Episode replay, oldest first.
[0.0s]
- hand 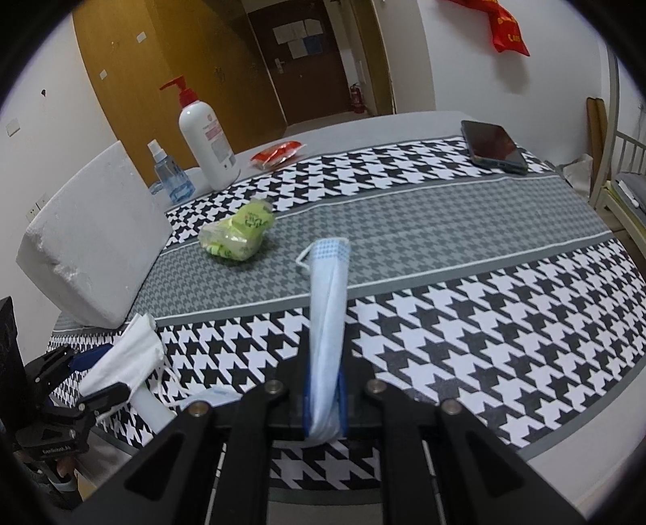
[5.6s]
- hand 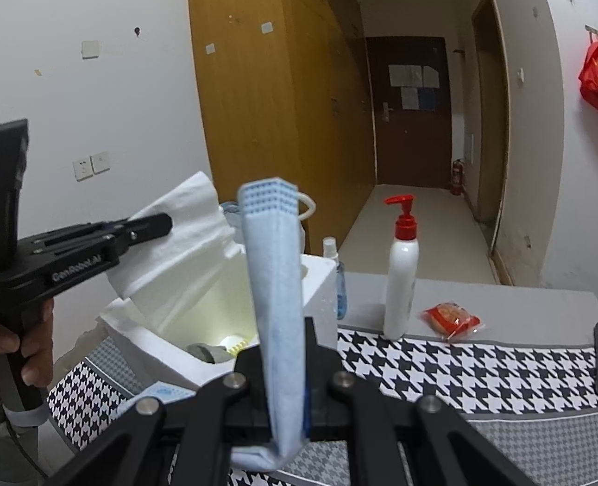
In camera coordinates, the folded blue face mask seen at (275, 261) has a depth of 7.9 centimeters.
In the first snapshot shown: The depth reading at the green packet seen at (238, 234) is 18.9 centimeters.
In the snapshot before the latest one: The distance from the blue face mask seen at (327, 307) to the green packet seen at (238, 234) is 12.4 centimeters.
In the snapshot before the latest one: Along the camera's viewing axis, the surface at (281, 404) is 7.4 centimeters out.
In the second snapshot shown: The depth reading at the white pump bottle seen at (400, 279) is 33.2 centimeters.
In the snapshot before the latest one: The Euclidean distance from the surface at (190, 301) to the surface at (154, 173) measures 162.6 centimeters.
